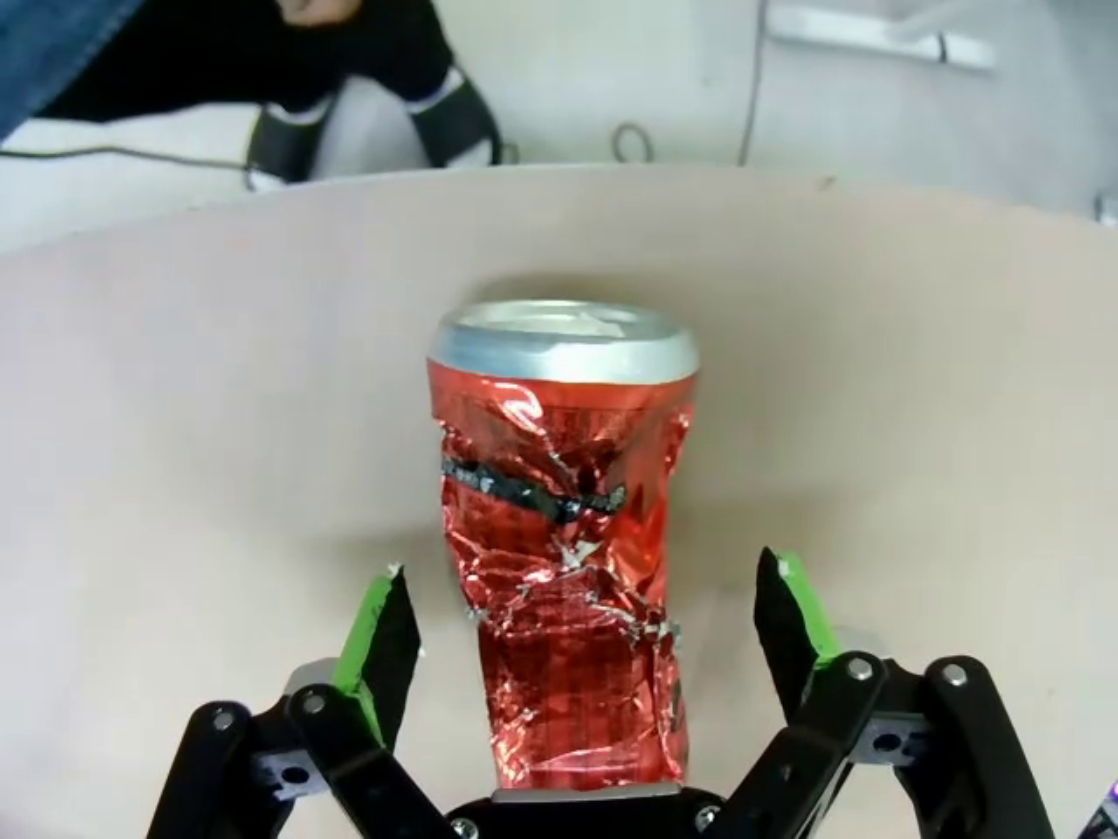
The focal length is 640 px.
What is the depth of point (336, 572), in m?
0.16
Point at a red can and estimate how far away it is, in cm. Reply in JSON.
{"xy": [563, 558], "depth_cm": 11.6}
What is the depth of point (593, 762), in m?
0.12
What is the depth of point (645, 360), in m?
0.11
